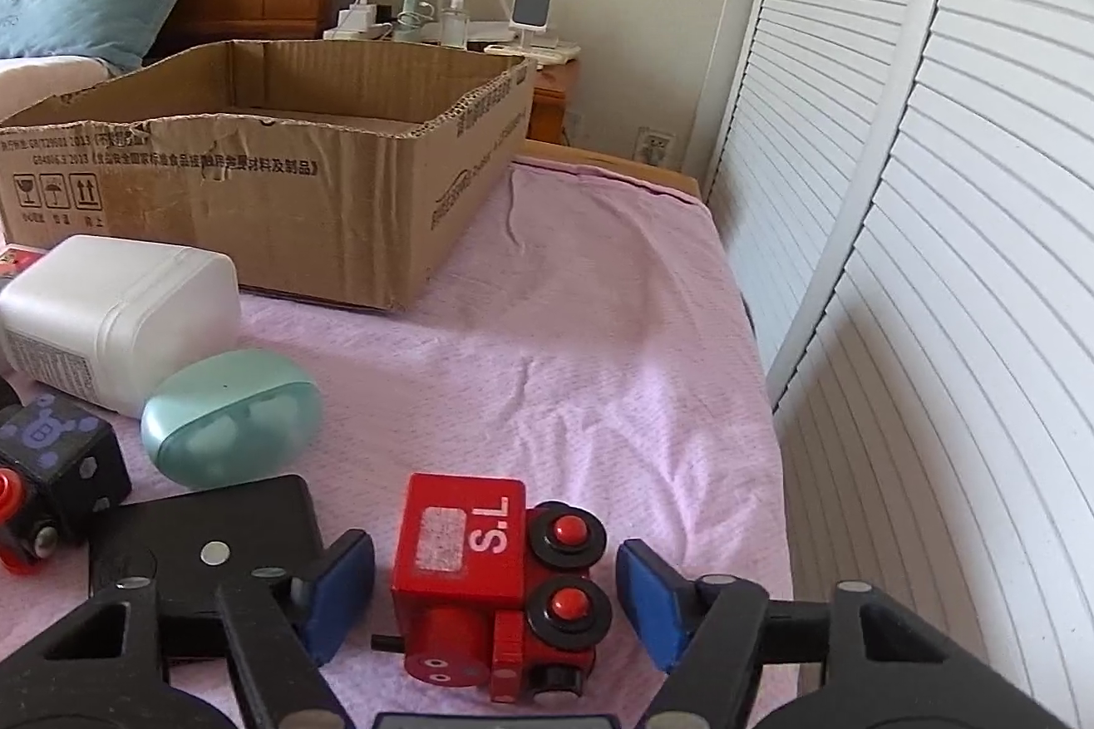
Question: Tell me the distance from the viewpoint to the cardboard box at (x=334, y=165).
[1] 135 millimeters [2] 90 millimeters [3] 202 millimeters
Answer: [3]

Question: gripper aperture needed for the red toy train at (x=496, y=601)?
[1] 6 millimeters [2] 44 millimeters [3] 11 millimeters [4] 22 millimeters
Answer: [2]

